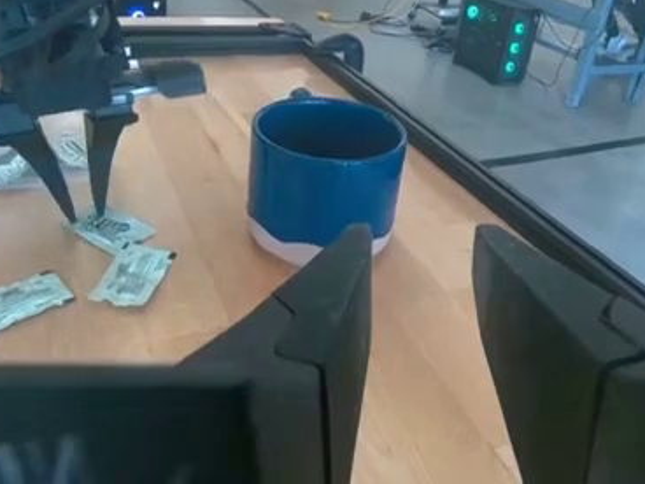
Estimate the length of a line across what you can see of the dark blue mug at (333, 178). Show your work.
True span: about 9.7 cm
Edge pixels: (248, 174), (401, 182)
Span in the image = sqrt((401 - 248)^2 + (182 - 174)^2) = 153 px
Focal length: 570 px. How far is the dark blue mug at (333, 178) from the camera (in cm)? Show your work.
Depth = focal length * true span / span in the image = 570 * 9.7 / 153 = 36.1 cm
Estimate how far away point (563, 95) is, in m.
3.338
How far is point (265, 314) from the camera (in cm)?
7.0
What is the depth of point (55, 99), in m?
0.308
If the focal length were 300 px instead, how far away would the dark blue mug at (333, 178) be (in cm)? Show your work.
Depth = focal length * true span / span in the image = 300 * 9.7 / 153 = 19.0 cm
